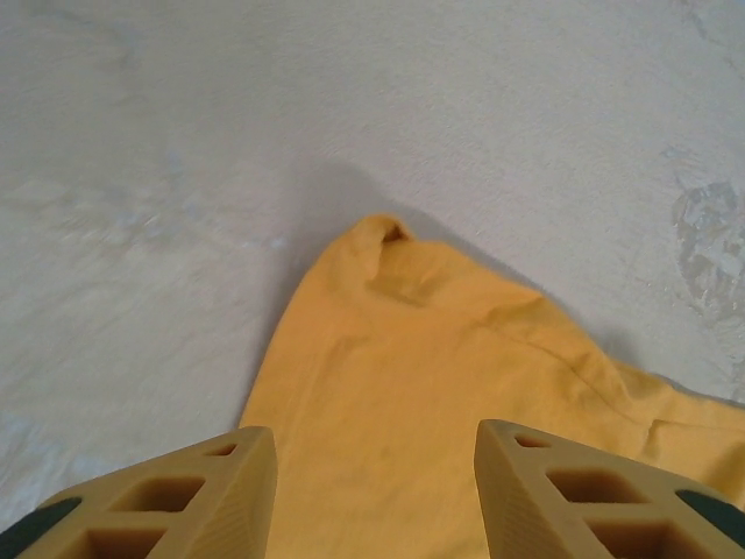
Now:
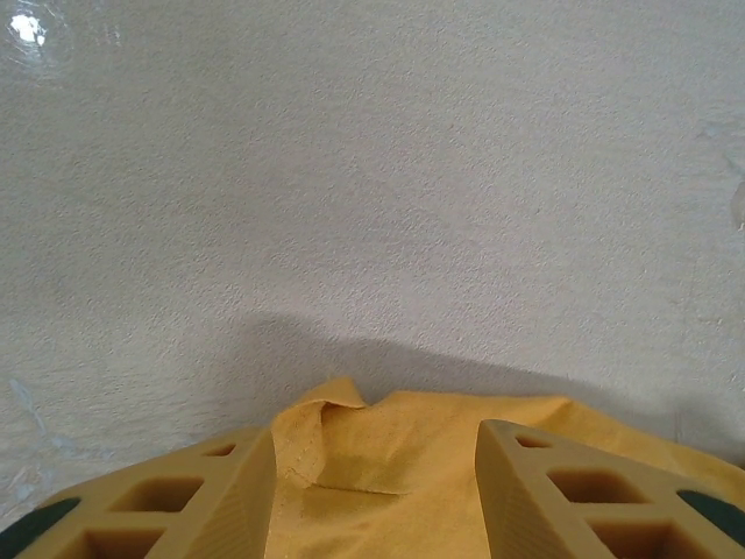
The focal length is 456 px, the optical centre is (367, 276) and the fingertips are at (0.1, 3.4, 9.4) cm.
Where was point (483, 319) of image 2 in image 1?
[496, 224]
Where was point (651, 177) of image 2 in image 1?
[626, 169]
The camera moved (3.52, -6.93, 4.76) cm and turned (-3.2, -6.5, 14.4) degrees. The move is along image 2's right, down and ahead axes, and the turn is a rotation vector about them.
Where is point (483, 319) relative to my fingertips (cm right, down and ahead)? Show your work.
In image 1: (496, 224)
Lens distortion: small
Corrected for the turn = (496, 224) rotated by (3.2, 6.5, -14.4) degrees = (534, 157)
Shift in y = 157 - 319 = -162 px
Pixels from centre = 157 - 276 = -119 px
Depth = (focal length * move down - pixels from centre * move ahead) / shift = (456 * (-6.93) - (-119) * 4.76) / (-162) = (-3160.08 - (-566.44)) / (-162) = -2593.64 / (-162) = 16.0 cm
Right of the camera = (x - centre x) * depth / focal length = (483 - 367) * 16.0 / 456 = 4.1 cm
Down from the camera = (y - centre y) * depth / focal length = (319 - 276) * 16.0 / 456 = 1.5 cm
Offset = (right, down, depth) - fingertips = (4.1, 1.5, 16.0) - (0.1, 3.4, 9.4) = (4.0, -1.9, 6.6) cm
Between the fingers? no
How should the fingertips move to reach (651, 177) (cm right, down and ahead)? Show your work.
In image 1: (626, 169)
Lens distortion: small
Corrected for the turn = (626, 169) rotated by (3.2, 6.5, -14.4) degrees = (662, 59)
Shift in y = 59 - 177 = -118 px
Pixels from centre = 59 - 276 = -217 px
Depth = (focal length * move down - pixels from centre * move ahead) / shift = (456 * (-6.93) - (-217) * 4.76) / (-118) = (-3160.08 - (-1032.92)) / (-118) = -2127.16 / (-118) = 18.0 cm
Right of the camera = (x - centre x) * depth / focal length = (651 - 367) * 18.0 / 456 = 11.2 cm
Down from the camera = (y - centre y) * depth / focal length = (177 - 276) * 18.0 / 456 = -3.9 cm
Offset = (right, down, depth) - fingertips = (11.2, -3.9, 18.0) - (0.1, 3.4, 9.4) = (11.1, -7.3, 8.6) cm
Between the fingers? no
